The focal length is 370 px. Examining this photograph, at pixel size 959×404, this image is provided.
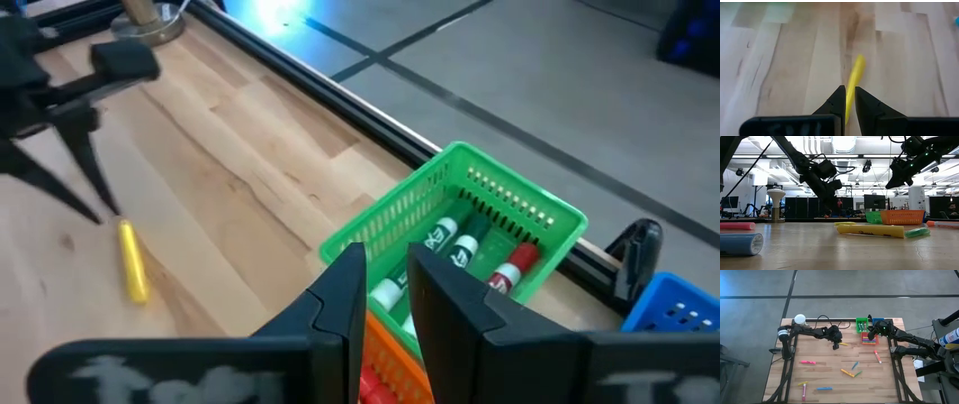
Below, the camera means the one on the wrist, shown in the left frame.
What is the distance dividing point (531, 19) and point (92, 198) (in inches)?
105.52

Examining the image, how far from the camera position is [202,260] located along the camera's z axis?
29.8 centimetres

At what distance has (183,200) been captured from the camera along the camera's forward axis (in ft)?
1.109

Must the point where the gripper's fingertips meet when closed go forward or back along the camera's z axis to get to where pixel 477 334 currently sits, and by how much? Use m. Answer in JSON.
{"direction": "back", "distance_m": 0.047}

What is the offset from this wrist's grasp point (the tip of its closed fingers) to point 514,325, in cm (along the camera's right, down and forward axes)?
(1.6, 0.3, -4.8)

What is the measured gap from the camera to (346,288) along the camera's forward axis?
0.247 feet

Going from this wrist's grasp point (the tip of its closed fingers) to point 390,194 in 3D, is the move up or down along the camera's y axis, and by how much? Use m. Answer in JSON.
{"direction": "up", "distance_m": 0.022}

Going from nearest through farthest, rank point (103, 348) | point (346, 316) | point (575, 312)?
point (103, 348), point (346, 316), point (575, 312)

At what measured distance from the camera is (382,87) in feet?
6.300

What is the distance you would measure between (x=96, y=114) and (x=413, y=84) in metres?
1.830

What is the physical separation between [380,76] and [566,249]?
1.894 meters

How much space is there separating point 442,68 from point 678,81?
1.208 meters

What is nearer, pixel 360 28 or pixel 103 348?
pixel 103 348

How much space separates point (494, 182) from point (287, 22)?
8.224 ft

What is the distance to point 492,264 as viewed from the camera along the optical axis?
0.932 feet

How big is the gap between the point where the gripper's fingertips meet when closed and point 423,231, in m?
0.201

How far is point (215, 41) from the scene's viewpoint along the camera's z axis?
52.1 cm

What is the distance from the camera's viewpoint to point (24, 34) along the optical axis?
20.2 centimetres

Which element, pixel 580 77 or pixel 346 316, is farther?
pixel 580 77

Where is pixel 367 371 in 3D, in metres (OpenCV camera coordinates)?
(0.007, 0.105, 0.222)

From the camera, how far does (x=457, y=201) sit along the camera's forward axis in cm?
31.5

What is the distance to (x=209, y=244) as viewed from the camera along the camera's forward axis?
12.10 inches

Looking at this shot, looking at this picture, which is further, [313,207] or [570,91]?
[570,91]

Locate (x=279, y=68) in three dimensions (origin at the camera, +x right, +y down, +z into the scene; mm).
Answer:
(-97, -163, 453)

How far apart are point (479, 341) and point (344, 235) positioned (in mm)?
186

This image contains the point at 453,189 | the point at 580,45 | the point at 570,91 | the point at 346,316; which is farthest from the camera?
the point at 580,45

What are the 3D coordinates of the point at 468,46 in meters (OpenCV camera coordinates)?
(0.654, -0.905, 2.152)
